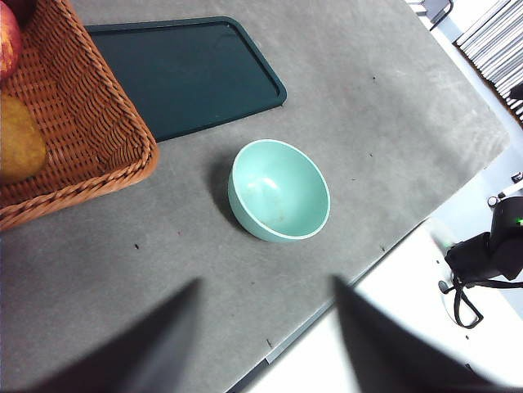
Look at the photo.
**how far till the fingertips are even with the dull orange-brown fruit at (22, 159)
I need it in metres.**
0.175 metres

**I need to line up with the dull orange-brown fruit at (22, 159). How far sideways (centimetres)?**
left by 19.0 centimetres

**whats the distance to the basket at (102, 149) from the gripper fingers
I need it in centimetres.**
29.3 centimetres

